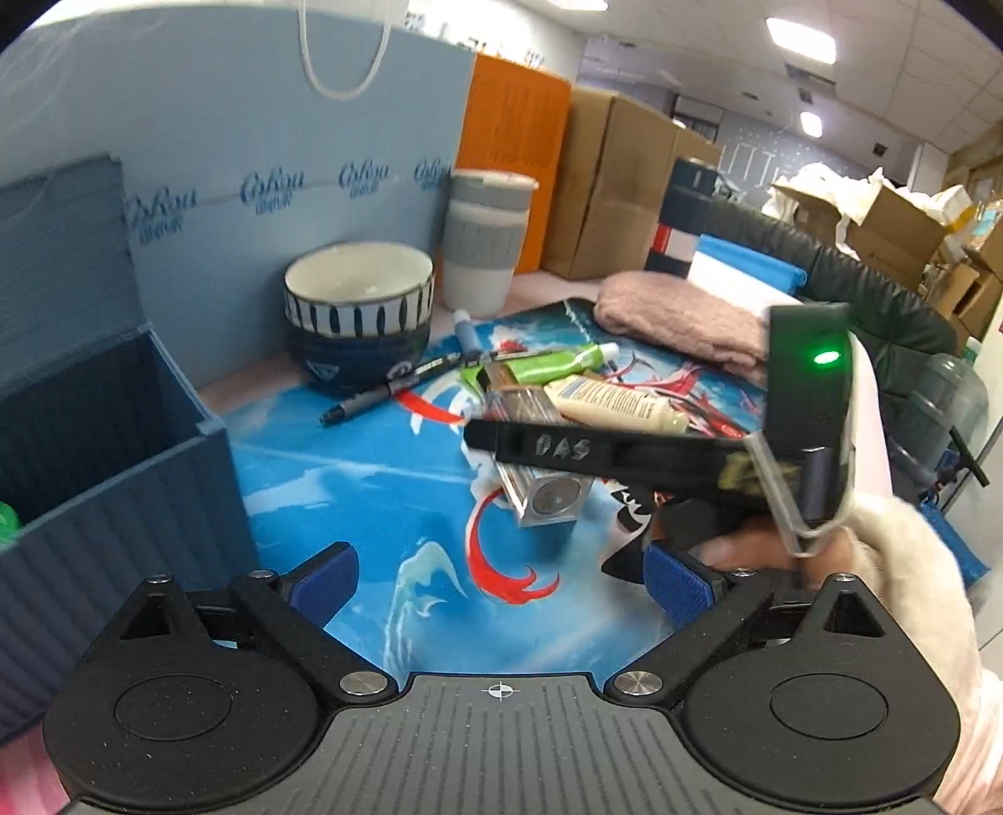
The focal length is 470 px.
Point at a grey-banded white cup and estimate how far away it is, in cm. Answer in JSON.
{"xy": [486, 242], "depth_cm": 40.9}
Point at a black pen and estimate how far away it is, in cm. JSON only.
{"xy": [389, 386], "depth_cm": 32.0}
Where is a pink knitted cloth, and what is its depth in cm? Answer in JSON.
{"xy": [684, 326], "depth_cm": 47.0}
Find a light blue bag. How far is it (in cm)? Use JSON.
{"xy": [251, 126], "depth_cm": 22.0}
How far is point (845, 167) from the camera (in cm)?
400.7
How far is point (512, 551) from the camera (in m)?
0.239
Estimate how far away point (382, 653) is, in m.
0.179
